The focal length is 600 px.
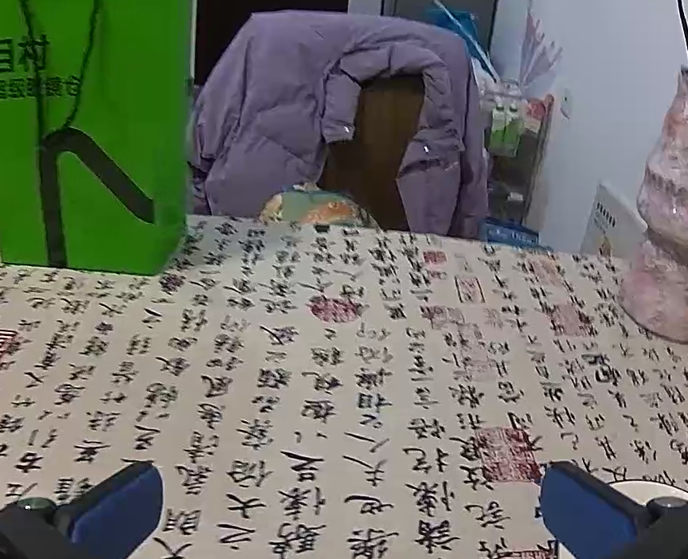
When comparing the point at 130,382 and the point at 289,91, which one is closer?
the point at 130,382

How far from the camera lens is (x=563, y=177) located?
176.6 cm

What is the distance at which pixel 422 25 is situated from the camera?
1116 millimetres

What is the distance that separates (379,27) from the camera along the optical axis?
1107mm

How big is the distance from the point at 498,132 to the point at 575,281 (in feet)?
4.48

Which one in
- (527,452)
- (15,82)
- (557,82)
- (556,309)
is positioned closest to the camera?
(527,452)

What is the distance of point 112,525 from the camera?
0.11 meters

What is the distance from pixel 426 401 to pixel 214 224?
0.33 m

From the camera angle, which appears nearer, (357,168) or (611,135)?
(357,168)

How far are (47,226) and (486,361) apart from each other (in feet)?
1.33

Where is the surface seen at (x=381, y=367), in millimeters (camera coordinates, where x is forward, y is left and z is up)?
(439, -27, -65)

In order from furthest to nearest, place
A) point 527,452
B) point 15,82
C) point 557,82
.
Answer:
1. point 557,82
2. point 15,82
3. point 527,452

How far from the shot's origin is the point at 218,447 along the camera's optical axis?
0.35 m

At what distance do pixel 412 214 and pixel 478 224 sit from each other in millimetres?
179

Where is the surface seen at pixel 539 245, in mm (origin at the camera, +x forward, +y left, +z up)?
(1920, -651, 119)

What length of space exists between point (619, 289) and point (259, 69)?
2.617 feet

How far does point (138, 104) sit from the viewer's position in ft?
1.50

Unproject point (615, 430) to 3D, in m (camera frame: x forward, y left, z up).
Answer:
(0.396, -0.200, -0.108)

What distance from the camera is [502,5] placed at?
2.61m

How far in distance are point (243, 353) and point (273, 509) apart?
0.15 m

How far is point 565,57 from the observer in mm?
1791

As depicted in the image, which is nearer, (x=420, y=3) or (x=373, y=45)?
(x=373, y=45)

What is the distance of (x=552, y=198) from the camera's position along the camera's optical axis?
185.5 centimetres
